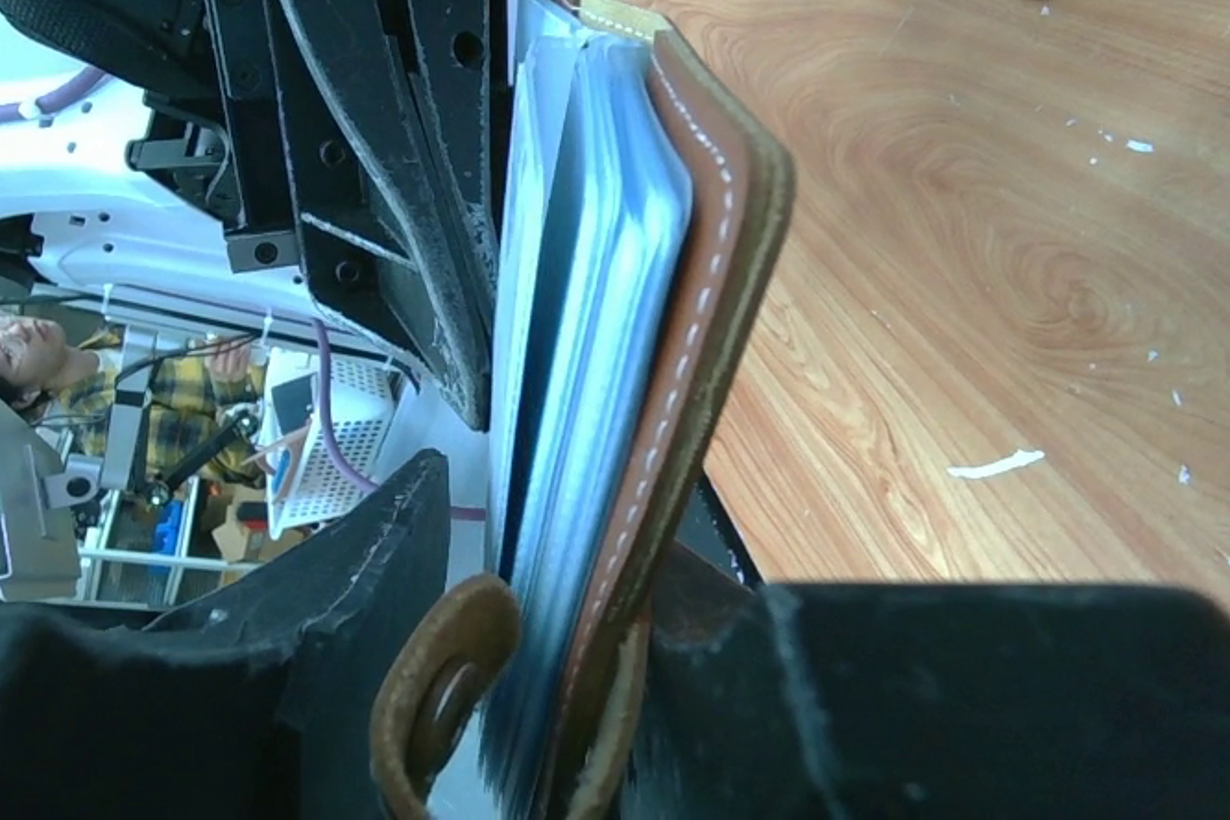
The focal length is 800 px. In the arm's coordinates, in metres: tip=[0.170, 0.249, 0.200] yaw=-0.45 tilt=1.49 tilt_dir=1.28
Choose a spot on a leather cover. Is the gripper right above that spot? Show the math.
Leather cover: at (735, 159)
Going straight down, the gripper lands at: (1096, 584)
Offset right in the image ≈ 0.095 m (as if seen from straight overhead; perspective puts the point's pixel left of the landing spot)
Offset up in the image ≈ -0.017 m (as if seen from straight overhead; perspective puts the point's pixel above the landing spot)
Image right, in the arm's axes = (cos(yaw), sin(yaw)) = (cos(-0.45), sin(-0.45)) = (0.900, -0.435)
Image up, in the arm's axes = (-sin(yaw), cos(yaw)) = (0.435, 0.900)
Move = offset right * image right + offset up * image up = 0.095 * (0.900, -0.435) + (-0.017) * (0.435, 0.900) = (0.078, -0.057) m
Target = tip + move = (0.170, 0.249) + (0.078, -0.057) = (0.248, 0.192) m
Length of the move = sqrt(0.078^2 + (-0.057)^2) = 0.097 m
Lined up (within 0.02 m)? 0.097 >= 0.02, so no
